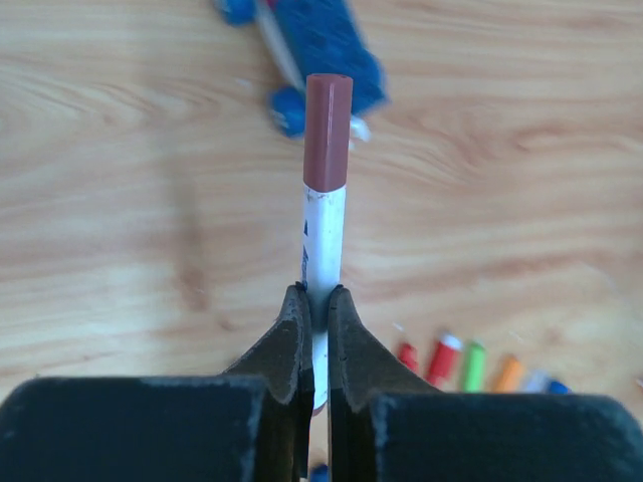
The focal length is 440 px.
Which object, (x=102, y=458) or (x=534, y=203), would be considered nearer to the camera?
(x=102, y=458)

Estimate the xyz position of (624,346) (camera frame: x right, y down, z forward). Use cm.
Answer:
(26.8, 9.4, 37.7)

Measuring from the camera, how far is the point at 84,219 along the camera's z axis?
0.742 feet

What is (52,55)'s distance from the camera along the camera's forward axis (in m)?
0.211

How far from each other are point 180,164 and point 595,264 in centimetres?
32.7

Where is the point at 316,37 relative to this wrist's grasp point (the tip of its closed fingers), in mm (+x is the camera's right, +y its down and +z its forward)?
(-2, -114, 55)

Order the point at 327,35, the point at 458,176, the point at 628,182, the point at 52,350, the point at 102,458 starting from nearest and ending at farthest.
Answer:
the point at 102,458 < the point at 327,35 < the point at 52,350 < the point at 458,176 < the point at 628,182

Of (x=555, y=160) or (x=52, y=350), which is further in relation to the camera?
(x=555, y=160)

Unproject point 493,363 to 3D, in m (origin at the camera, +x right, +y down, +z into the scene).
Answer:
(0.132, 0.094, 0.330)

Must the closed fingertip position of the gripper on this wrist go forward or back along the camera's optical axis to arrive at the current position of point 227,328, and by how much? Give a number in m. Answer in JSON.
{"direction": "forward", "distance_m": 0.110}

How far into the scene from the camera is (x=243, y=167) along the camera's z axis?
9.79 inches

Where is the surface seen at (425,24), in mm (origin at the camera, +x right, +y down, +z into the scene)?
(65, -136, 271)

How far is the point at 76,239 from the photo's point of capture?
227mm

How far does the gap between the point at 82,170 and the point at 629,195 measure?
396 mm

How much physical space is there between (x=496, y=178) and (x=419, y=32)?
0.368 ft

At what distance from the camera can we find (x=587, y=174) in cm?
33.2

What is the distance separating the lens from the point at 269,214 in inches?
10.13

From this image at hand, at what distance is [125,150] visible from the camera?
0.228 meters

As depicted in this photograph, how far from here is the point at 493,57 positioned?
290 millimetres

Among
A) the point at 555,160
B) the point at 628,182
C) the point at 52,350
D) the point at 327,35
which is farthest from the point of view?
the point at 628,182

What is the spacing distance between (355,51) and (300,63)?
0.088ft

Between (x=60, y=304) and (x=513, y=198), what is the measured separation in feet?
0.975

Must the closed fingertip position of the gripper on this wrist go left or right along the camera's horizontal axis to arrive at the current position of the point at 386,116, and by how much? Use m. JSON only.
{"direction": "right", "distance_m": 0.040}

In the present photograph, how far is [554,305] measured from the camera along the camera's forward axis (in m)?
0.342

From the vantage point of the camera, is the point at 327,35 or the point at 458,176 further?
the point at 458,176

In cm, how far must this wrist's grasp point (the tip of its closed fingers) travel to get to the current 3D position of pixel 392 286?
15.0

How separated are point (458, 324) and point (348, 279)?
96mm
